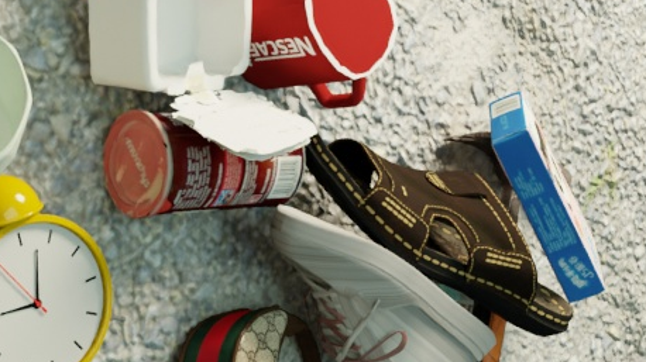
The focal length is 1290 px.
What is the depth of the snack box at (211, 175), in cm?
87.3
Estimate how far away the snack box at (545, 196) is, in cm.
102.9
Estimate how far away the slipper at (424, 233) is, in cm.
95.7
